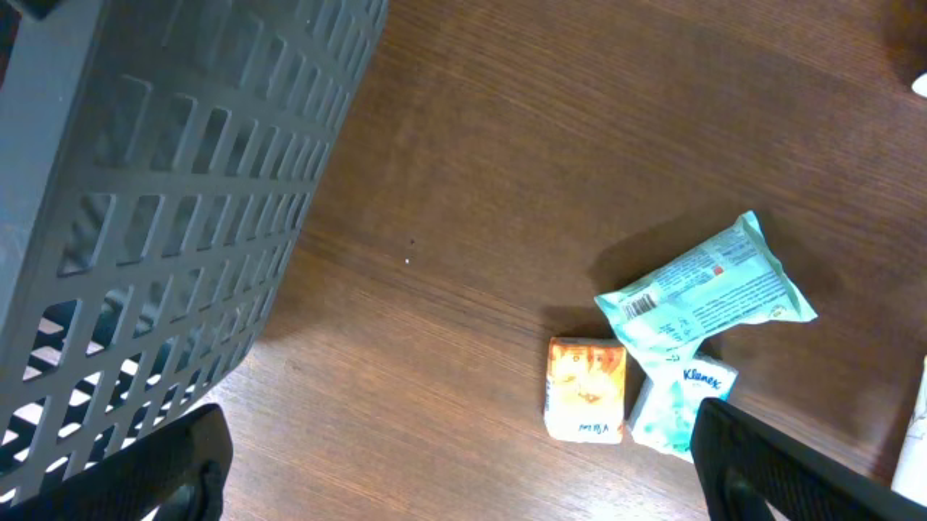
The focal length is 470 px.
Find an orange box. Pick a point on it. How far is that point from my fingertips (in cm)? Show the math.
Where the fingertips would meet: at (461, 428), depth ≈ 9.5 cm
Orange box: at (584, 404), depth ≈ 34.7 cm
Ahead = object depth - fingertip depth = 34.7 - 9.5 = 25.2 cm
Right of the fingertips ≈ 8.8 cm
Down from the fingertips ≈ 7.2 cm
Straight-line distance = √(ahead² + right² + down²) = √(25.2² + 8.8² + 7.2²) = 27.6 cm
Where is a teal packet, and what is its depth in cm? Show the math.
Location: (722, 288)
Edge pixels: (628, 351), (781, 265)
Apparent size = √((781 - 628)² + (351 - 265)²) = 176 px
True size ≈ 11.6 cm
Distance = focal length · true size / apparent size = 470 · 11.6 / 176 = 31.0 cm
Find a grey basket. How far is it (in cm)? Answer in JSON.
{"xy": [175, 100], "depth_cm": 16.6}
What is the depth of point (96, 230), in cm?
16.0
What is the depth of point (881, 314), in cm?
34.3
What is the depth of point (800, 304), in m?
0.309
